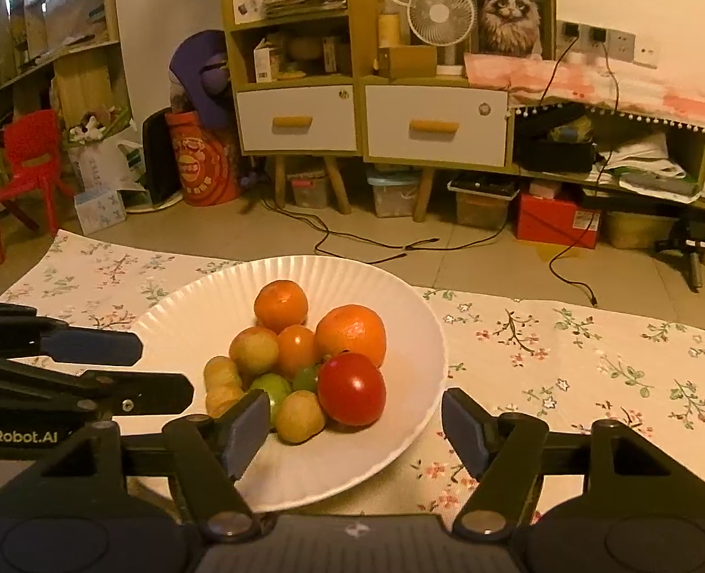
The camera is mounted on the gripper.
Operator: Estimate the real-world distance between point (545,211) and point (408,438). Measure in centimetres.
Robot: 99.9 cm
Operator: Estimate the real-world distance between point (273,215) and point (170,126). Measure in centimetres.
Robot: 49.4 cm
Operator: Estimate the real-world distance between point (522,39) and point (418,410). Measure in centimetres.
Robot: 120.5 cm
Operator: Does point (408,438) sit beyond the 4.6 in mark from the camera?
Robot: yep
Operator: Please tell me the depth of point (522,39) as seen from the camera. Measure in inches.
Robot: 39.8 in
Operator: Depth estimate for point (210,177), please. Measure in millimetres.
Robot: 1382 mm
